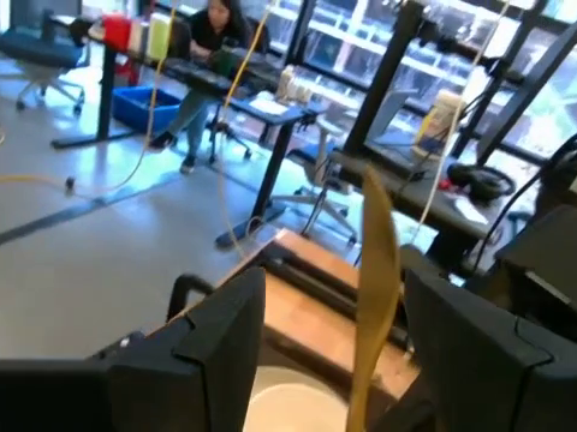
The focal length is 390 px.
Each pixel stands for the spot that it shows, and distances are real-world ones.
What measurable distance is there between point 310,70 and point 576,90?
1.987 metres

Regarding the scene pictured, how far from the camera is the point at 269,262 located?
0.755m

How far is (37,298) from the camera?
152.3cm

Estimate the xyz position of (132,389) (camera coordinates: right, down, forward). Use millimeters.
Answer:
(-14, 16, 36)

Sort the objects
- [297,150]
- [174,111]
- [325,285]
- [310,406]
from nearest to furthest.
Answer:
[310,406], [325,285], [297,150], [174,111]

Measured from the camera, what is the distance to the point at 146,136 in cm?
308.1

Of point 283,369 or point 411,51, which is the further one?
point 411,51

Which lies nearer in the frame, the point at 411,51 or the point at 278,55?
the point at 411,51

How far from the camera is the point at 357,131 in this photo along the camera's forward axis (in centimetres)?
104.7

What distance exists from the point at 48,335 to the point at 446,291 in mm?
1651

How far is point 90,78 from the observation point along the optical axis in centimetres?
328.2

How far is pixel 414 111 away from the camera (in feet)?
8.354

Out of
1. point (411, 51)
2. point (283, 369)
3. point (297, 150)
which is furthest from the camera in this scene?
point (297, 150)

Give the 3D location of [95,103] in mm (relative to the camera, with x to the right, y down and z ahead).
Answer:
(-1600, -932, 3221)

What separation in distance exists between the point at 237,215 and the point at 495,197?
174.3cm

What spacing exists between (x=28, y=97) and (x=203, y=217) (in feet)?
6.069

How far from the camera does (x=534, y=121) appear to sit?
2.910m

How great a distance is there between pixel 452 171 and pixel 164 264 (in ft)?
4.621

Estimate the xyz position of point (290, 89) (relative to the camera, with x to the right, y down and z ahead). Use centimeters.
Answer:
(1.0, -73.8, 227.5)

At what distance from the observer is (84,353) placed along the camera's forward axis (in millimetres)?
1388

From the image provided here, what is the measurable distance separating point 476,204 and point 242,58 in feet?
5.305

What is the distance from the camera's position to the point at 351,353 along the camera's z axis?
640 mm

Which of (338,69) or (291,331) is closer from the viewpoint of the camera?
(291,331)
